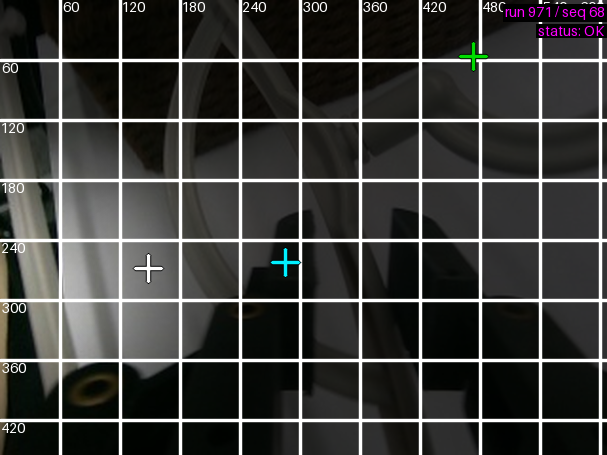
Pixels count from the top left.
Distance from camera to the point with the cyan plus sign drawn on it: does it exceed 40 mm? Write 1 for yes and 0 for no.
1
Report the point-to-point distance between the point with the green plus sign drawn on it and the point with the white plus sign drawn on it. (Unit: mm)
Measured in 3D, the distance from the point with the green plus sign drawn on it to the point with the white plus sign drawn on it is 302 mm.
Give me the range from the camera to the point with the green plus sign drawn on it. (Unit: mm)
In this image, the depth of the point with the green plus sign drawn on it is roughly 336 mm.
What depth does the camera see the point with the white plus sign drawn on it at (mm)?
The camera's distance to the point with the white plus sign drawn on it comes out to 277 mm.
